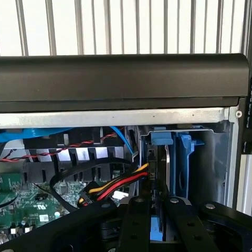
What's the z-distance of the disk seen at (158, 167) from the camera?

17.2 cm.

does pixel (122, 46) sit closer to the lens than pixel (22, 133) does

No.

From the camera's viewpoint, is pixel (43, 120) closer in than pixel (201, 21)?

Yes.

